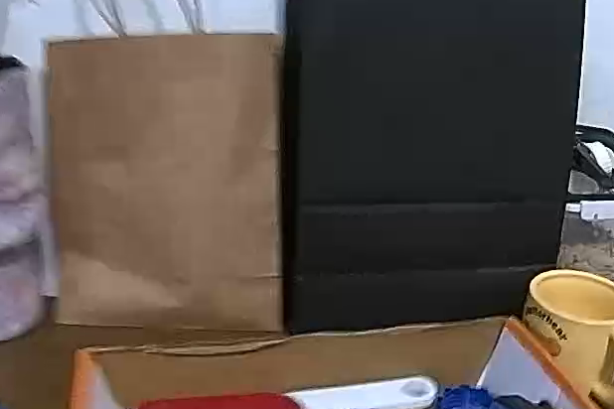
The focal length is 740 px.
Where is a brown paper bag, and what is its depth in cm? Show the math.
Pixel: (163, 174)
Endpoints: (49, 135), (277, 131)
Apparent size = sqrt((277 - 49)^2 + (135 - 131)^2) = 228 px
Physical size ≈ 20.3 cm
Depth = focal length * physical size / apparent size = 740 * 20.3 / 228 = 65.9 cm
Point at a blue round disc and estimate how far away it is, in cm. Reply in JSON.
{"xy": [467, 407], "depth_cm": 52.6}
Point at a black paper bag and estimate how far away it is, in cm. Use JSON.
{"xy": [434, 155], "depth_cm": 61.0}
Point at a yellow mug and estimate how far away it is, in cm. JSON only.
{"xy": [588, 333], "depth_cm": 53.9}
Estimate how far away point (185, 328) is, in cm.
66.5
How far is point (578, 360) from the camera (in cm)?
55.0
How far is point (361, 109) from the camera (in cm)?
59.4
